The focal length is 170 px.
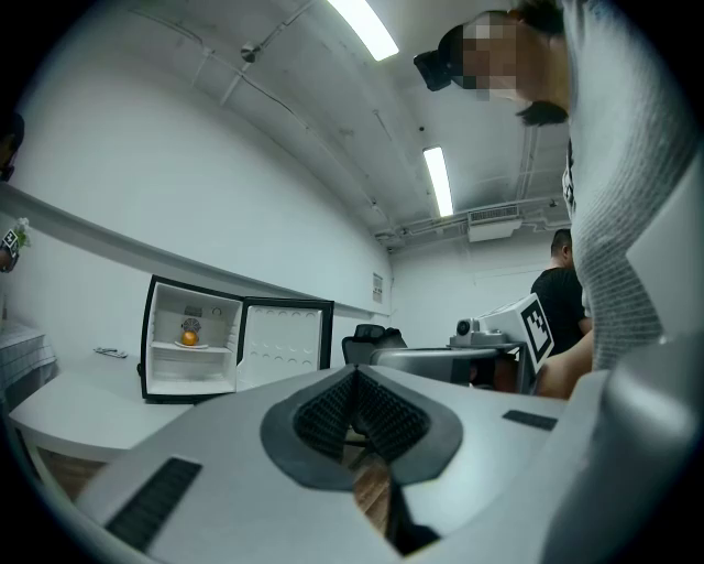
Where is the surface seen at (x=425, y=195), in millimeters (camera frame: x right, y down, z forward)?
(1227, -1455, 2508)

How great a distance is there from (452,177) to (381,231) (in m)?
1.658

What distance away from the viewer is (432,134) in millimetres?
1571

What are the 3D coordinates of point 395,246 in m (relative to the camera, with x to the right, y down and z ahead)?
(1.004, -0.825, 3.792)

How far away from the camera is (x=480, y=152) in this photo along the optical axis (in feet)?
5.327

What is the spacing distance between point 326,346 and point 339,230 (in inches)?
83.46

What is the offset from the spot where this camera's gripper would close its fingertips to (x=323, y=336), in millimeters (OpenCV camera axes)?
(-113, 149, 475)

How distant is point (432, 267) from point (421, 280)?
376 millimetres

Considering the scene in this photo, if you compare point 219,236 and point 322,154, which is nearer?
point 219,236

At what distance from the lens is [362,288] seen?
2.784 m

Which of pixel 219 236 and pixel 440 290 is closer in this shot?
pixel 219 236

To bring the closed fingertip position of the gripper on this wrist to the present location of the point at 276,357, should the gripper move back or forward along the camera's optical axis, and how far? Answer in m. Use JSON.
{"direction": "forward", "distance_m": 0.473}

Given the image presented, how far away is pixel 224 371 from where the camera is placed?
2.154 ft

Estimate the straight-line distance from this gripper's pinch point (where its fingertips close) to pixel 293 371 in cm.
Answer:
58.6

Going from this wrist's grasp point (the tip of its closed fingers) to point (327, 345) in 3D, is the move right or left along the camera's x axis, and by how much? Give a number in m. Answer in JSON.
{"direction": "left", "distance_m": 0.101}

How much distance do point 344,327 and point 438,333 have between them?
6.428ft

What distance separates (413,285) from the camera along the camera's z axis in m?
3.539

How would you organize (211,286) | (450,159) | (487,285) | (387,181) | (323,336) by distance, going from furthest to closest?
1. (487,285)
2. (387,181)
3. (450,159)
4. (211,286)
5. (323,336)

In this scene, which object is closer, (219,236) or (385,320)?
(219,236)

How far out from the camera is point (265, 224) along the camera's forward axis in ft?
4.780

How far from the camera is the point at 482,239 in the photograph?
2.828 meters

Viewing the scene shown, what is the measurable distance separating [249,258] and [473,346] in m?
1.564

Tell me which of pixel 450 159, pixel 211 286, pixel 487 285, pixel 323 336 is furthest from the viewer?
pixel 487 285

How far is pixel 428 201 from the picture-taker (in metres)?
2.566

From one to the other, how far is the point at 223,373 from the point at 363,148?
2696mm

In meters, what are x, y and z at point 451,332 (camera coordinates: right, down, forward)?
(1.914, 0.988, 2.874)

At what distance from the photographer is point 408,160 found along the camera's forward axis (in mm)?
1974
